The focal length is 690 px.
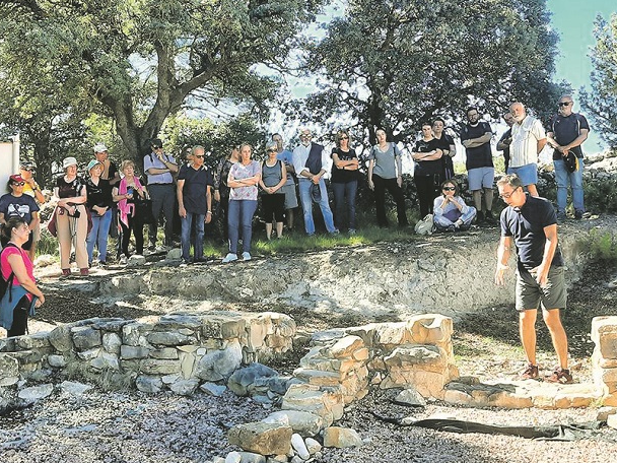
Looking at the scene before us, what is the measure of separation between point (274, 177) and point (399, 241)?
2366 millimetres

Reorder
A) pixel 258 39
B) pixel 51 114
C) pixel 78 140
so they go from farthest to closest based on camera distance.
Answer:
pixel 78 140, pixel 51 114, pixel 258 39

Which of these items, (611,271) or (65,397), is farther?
(611,271)

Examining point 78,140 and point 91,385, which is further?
point 78,140

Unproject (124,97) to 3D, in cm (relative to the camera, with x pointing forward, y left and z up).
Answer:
(1305, 350, 253)

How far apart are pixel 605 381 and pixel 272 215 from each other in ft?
23.2

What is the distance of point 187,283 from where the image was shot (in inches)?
412

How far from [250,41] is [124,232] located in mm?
4192

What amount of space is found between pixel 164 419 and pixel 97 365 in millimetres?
1497

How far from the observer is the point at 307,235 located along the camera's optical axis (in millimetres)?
12070

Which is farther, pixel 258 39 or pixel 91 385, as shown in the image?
pixel 258 39

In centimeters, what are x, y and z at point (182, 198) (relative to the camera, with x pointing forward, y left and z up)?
(1091, 201, 52)

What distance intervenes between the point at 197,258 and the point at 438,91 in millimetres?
6583

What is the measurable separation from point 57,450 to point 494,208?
10.3m

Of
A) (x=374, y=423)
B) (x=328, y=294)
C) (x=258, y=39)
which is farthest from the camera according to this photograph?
(x=258, y=39)

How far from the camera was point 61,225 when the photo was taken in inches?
426

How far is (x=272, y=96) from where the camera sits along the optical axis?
1460cm

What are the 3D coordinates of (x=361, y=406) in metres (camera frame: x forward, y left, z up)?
(6.15, -0.48, -1.57)

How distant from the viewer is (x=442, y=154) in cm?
1164

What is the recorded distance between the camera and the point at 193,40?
526 inches

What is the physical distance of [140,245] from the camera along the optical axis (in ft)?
39.0

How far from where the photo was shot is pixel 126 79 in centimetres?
1220

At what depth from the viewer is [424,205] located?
40.1 feet
